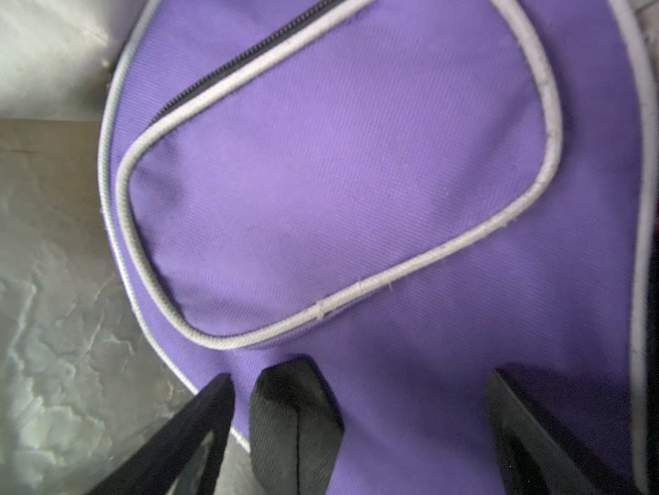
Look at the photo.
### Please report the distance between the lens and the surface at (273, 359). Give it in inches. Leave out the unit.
4.5

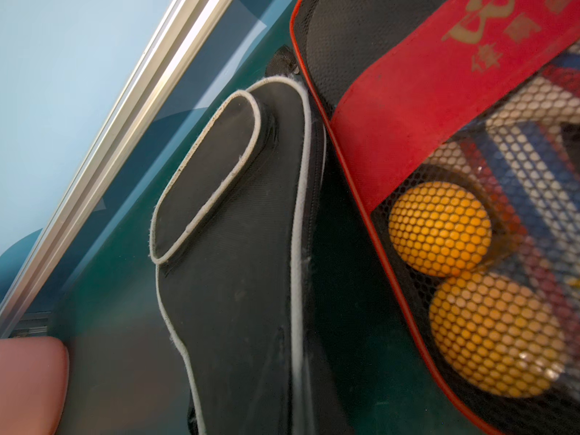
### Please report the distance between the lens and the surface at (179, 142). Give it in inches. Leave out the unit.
12.4

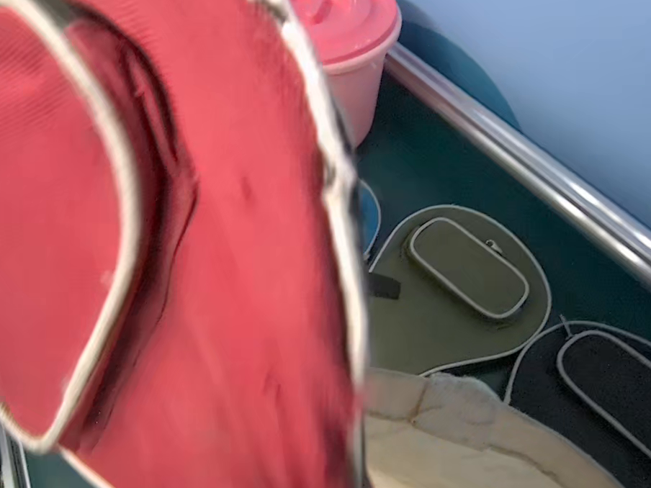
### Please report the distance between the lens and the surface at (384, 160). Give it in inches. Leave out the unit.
30.5

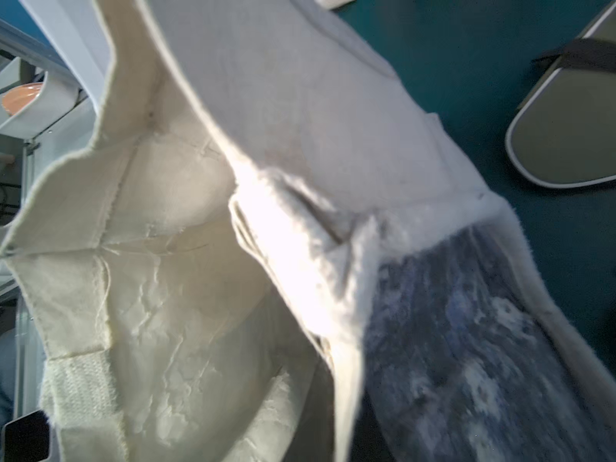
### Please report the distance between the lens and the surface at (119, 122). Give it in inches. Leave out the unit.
3.8

